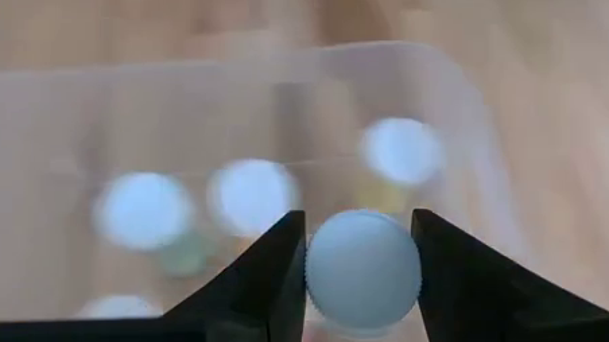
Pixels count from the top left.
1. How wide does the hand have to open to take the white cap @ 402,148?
approximately 30 mm
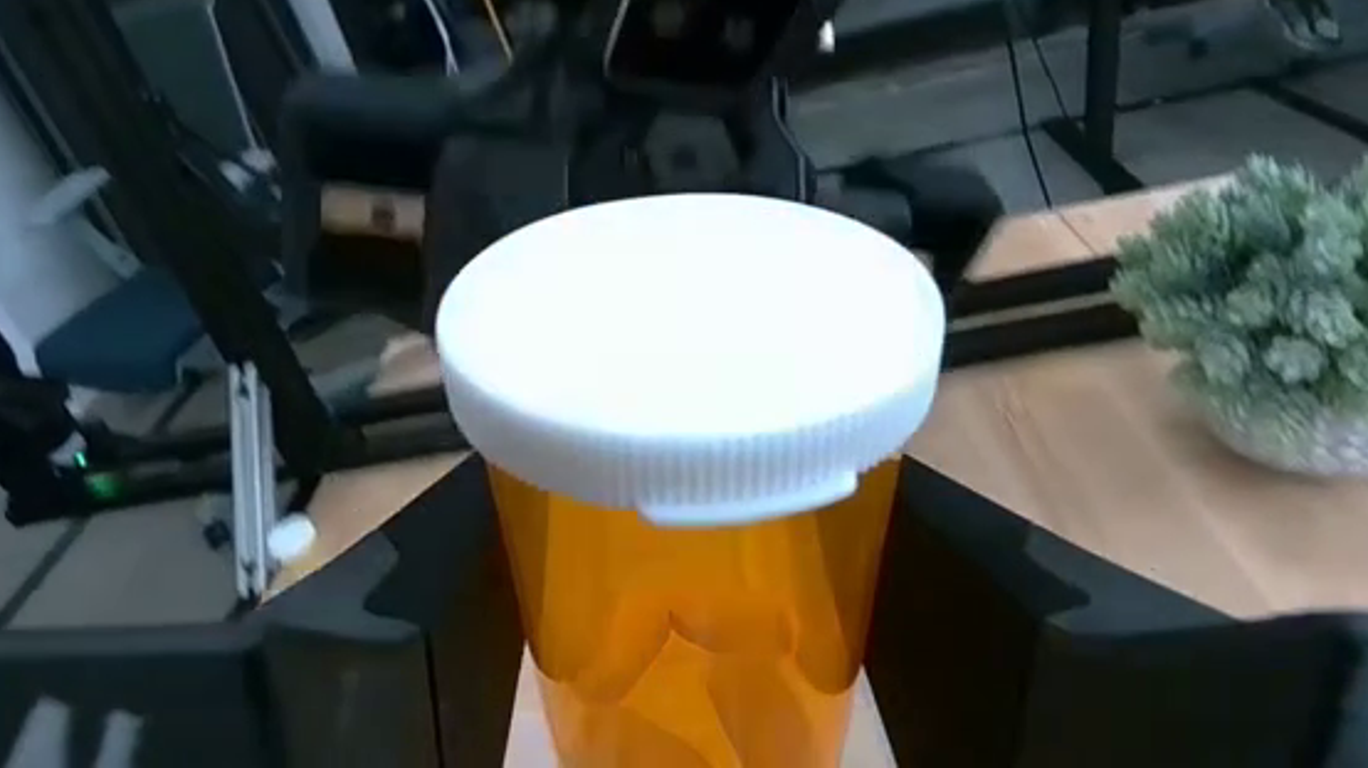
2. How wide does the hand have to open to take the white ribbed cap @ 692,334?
approximately 45 mm
